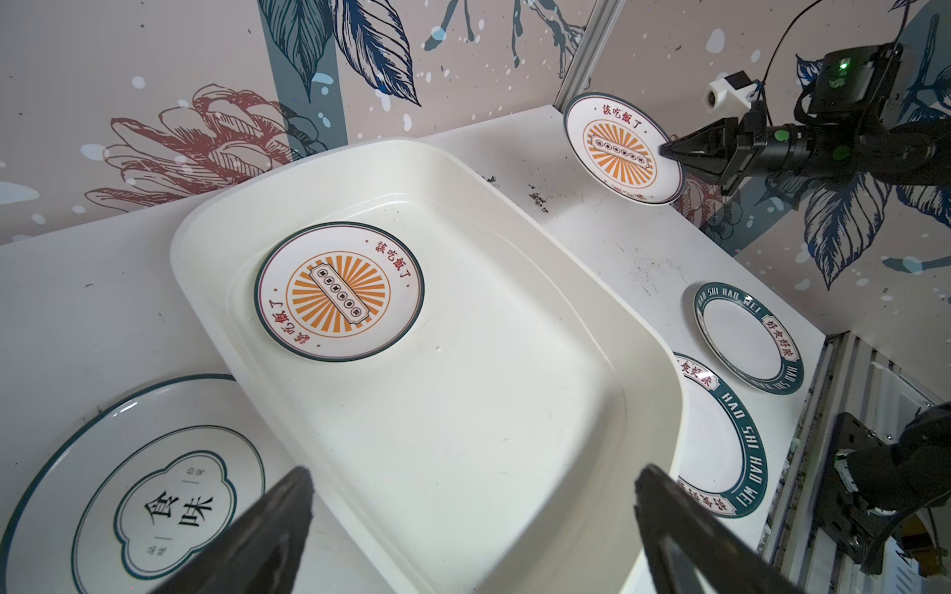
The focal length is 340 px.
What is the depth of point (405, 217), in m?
0.48
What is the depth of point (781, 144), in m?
0.40
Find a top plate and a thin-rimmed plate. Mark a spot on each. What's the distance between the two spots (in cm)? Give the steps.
Top plate: at (615, 137), depth ≈ 45.1 cm
Thin-rimmed plate: at (751, 341), depth ≈ 53.2 cm
Gap in the image plane ≈ 36.8 cm
Depth gap = 53.2 - 45.1 = 8.1 cm
Distance = √(gap in the image plane² + depth gap²) = √(36.8² + 8.1²) = 37.7 cm
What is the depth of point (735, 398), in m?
0.45
